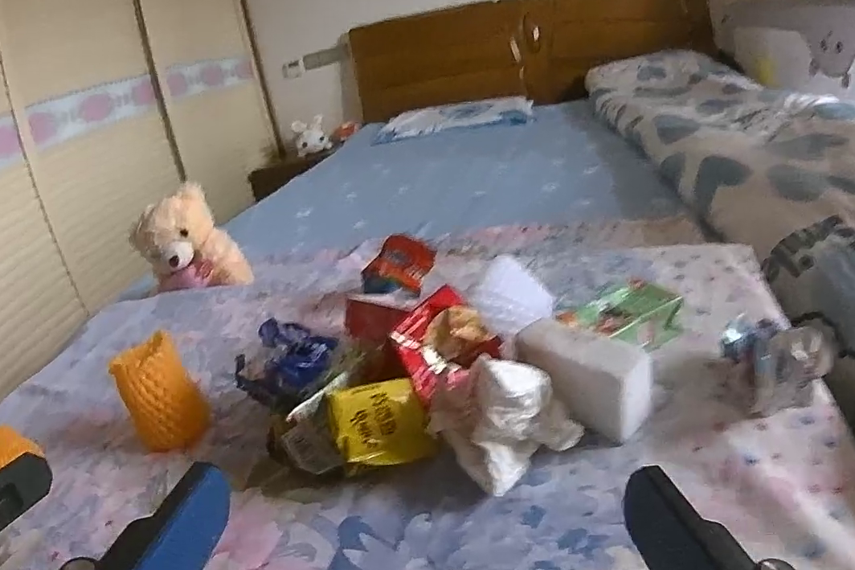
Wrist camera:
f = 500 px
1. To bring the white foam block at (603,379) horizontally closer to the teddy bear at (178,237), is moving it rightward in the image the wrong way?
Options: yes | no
yes
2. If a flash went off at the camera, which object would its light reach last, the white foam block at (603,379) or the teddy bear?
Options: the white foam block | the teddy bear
the teddy bear
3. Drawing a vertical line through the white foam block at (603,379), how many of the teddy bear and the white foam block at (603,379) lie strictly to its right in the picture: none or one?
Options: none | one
none
